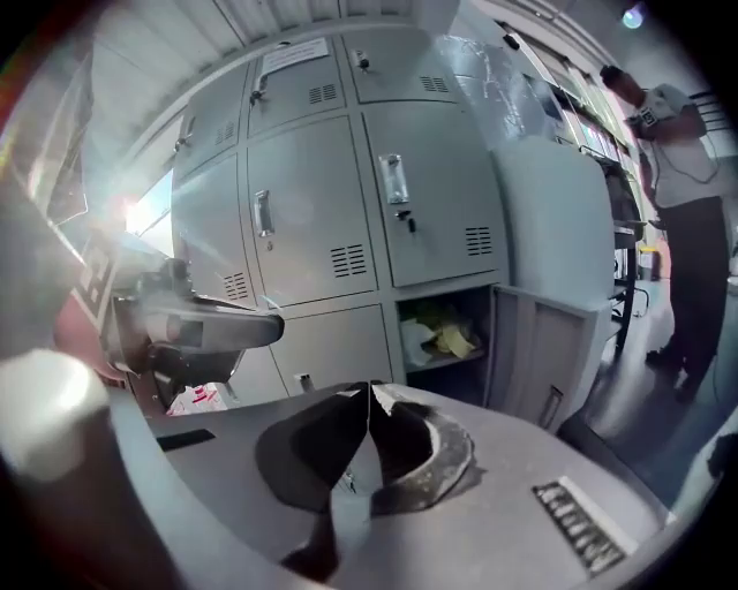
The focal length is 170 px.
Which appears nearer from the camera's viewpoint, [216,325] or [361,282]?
[216,325]

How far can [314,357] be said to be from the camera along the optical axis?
39.6cm

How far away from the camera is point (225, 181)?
316 millimetres

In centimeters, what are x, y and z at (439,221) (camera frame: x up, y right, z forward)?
(15.2, 14.0, 32.9)

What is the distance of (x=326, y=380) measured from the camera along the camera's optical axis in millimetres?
407

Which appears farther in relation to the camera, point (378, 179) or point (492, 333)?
point (492, 333)

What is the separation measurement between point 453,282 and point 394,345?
7.55 inches

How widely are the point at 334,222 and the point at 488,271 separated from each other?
1.172 ft

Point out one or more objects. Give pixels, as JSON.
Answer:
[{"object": "top locker door", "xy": [303, 87]}]

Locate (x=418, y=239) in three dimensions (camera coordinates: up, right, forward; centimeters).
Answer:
(11.3, 9.3, 33.3)

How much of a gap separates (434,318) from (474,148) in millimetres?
493

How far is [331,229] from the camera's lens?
34.3cm

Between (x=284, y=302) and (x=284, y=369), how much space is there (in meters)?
0.179

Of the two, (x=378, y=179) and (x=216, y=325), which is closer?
(x=216, y=325)

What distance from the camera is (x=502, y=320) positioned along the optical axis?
0.351 m

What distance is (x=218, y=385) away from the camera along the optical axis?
42.2cm

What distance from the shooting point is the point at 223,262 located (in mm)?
354

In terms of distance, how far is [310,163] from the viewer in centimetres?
31.5
